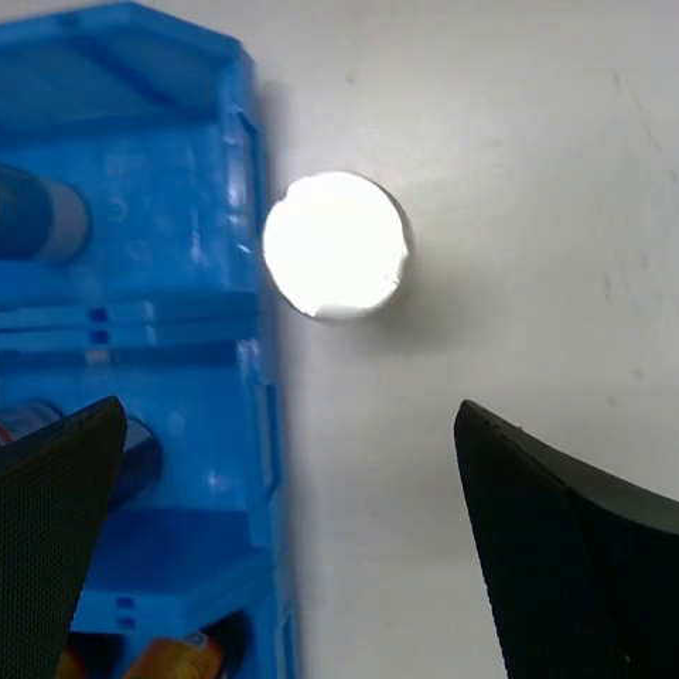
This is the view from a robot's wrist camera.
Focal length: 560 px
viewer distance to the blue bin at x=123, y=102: 351 mm
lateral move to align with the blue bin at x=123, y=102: left by 115 mm
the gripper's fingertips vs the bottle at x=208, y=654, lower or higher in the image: higher
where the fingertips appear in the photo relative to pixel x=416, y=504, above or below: above
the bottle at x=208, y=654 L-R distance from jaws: left by 58 mm
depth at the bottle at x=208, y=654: 342 mm
